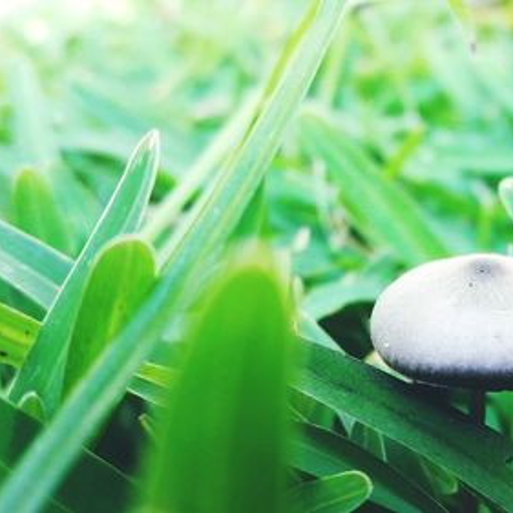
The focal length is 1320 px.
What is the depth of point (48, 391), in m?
0.15
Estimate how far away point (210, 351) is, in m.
0.10
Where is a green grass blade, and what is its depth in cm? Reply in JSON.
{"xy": [72, 289], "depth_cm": 15.1}
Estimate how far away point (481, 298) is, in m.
0.15
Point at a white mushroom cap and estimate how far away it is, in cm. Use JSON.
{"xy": [484, 324], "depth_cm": 14.6}
